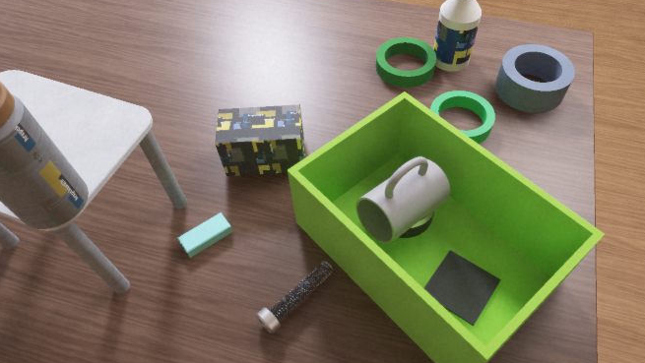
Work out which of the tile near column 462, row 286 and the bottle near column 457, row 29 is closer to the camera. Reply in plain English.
It looks like the tile is nearer.

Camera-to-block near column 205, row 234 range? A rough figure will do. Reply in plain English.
Roughly 64 centimeters from the viewpoint.

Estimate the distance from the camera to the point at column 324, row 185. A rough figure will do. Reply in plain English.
Roughly 63 centimeters.

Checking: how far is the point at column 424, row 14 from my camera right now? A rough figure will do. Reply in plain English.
94 centimeters.

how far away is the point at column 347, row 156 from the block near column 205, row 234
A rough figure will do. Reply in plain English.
About 22 centimeters apart.

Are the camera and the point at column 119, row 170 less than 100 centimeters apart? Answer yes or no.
Yes

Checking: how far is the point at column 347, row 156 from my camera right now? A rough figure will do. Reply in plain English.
The camera is 62 centimeters from the point at column 347, row 156.

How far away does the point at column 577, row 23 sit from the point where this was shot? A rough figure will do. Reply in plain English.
229 centimeters from the camera.

